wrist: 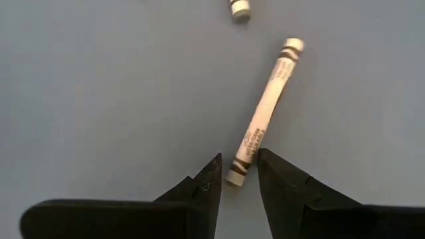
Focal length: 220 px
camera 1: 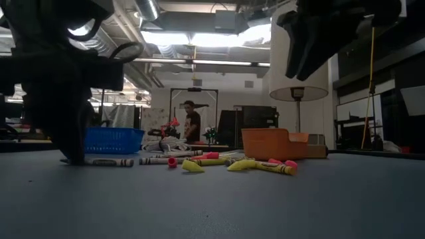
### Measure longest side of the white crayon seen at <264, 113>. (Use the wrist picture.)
It measures roughly 3.1 inches.

